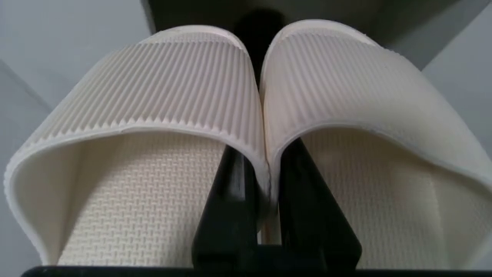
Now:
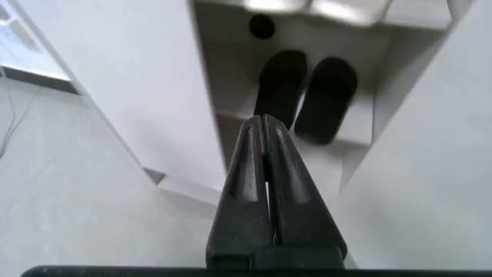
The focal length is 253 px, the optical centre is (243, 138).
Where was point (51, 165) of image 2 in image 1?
out of view
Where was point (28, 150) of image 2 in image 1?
out of view
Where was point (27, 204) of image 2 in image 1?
out of view
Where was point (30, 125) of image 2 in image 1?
out of view
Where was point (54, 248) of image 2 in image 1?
out of view
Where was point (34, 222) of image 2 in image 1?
out of view
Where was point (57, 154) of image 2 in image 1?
out of view
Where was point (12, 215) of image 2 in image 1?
out of view
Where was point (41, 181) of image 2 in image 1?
out of view
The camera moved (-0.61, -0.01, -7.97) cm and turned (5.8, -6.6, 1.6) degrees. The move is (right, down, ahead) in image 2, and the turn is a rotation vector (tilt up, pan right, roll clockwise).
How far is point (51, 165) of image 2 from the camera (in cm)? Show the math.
Match in image 1: out of view, so can't triangulate
Depth by eye: about 96.1 cm
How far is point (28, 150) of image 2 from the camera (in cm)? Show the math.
Match in image 1: out of view, so can't triangulate
Depth by eye: about 101.5 cm
